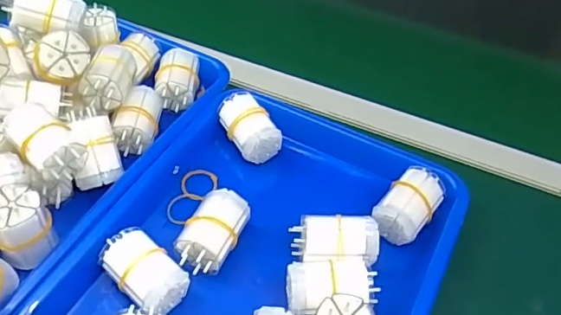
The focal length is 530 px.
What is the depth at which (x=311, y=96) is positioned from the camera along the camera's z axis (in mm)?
577

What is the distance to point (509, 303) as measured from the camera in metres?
0.437

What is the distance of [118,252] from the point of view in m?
0.383

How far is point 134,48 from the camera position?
21.13 inches

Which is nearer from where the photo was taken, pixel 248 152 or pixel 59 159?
pixel 59 159

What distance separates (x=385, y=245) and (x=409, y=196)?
4.5cm

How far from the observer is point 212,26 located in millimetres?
1908

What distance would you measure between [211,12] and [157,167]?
1.527 meters

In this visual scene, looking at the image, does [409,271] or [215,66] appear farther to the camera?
[215,66]

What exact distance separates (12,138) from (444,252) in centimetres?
34.3

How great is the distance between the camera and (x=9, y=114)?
0.414 meters

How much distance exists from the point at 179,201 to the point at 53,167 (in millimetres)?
107

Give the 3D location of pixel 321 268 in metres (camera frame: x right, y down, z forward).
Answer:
(0.029, 0.080, 0.383)

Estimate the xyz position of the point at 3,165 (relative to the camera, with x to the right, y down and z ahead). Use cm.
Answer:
(-20.4, 0.6, 39.5)

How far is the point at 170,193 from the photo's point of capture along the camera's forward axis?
458 mm

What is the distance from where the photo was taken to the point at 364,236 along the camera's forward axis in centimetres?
40.6

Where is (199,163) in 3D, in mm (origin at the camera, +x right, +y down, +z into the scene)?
(-73, 6, 485)

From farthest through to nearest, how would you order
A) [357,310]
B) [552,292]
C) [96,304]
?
[552,292], [96,304], [357,310]

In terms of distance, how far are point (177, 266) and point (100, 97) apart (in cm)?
17.2

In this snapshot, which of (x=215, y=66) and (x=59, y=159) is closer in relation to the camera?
(x=59, y=159)

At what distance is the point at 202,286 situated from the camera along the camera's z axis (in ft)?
1.340

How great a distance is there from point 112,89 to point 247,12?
1432mm

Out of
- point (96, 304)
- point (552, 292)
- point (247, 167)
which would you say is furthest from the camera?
point (247, 167)
